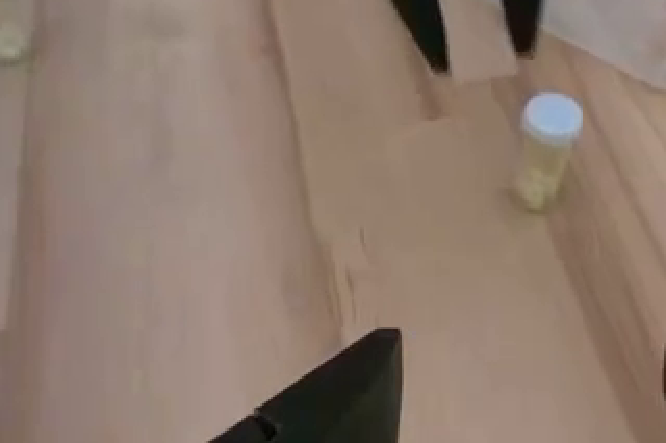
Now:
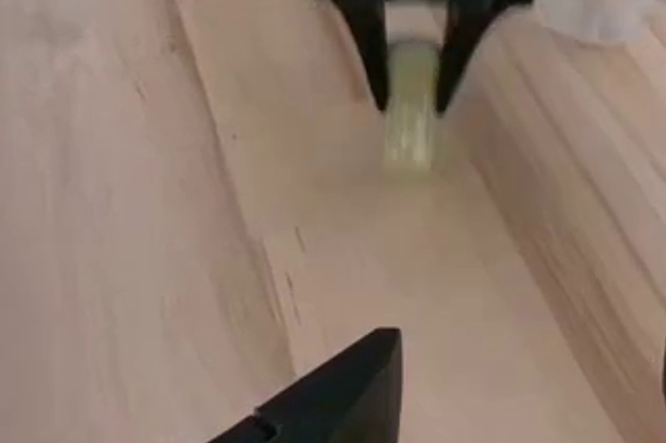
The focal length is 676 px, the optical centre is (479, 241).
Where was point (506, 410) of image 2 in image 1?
[539, 426]
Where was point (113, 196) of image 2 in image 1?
[198, 182]
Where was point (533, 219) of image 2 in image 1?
[584, 248]
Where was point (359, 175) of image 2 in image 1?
[423, 188]
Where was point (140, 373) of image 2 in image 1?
[206, 347]
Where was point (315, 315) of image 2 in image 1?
[369, 313]
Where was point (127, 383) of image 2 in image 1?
[194, 355]
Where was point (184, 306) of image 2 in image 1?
[251, 291]
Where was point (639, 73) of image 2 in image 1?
out of view
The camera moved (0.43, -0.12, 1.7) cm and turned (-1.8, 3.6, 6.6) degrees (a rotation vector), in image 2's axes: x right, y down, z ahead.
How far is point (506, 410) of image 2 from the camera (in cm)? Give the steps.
Same point in image 1: (539, 426)
Lens distortion: small
Without the rotation = (539, 426) rotated by (1.8, -3.6, -6.6) degrees = (516, 397)
Disparity in y = 397 - 410 = -13 px
Pixels from centre = 397 - 241 = 156 px
Depth = (focal length · move down - pixels from centre · move ahead) / disparity = (676 · (-0.12) - 156 · 1.7) / (-13) = (-81.12 - 265.2) / (-13) = -346.32 / (-13) = 26.6 cm
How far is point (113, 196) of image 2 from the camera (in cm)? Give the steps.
Same point in image 1: (198, 182)
Lens distortion: small
Without the rotation = (198, 182) rotated by (1.8, -3.6, -6.6) degrees = (140, 195)
Disparity in x = 140 - 113 = 27 px
Pixels from centre = 140 - 479 = -339 px
Depth = (focal length · move right - pixels from centre · move ahead) / disparity = (676 · 0.43 - (-339) · 1.7) / 27 = (290.68 - (-576.3)) / 27 = 866.98 / 27 = 32.1 cm
